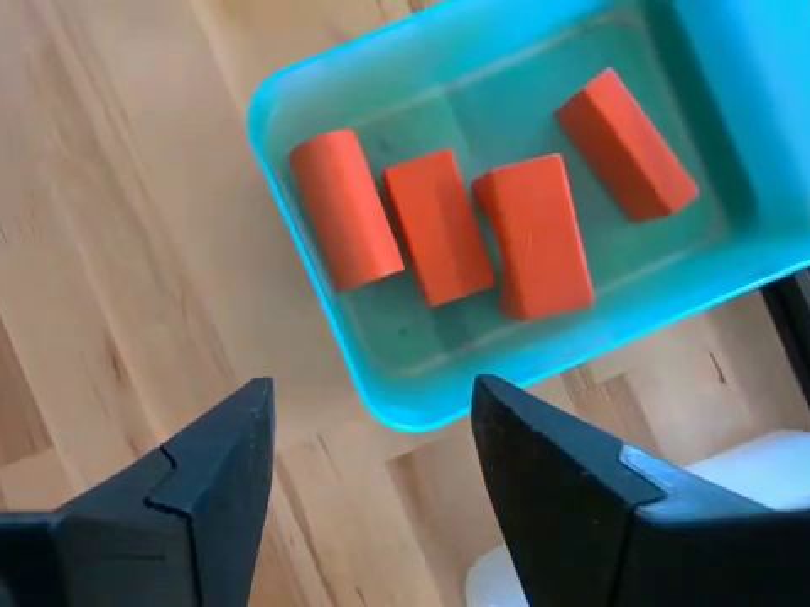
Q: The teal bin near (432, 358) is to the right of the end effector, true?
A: yes
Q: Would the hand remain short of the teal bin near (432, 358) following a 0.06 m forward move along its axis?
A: yes
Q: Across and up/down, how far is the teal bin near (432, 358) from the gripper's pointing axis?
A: right 0.036 m, down 0.053 m
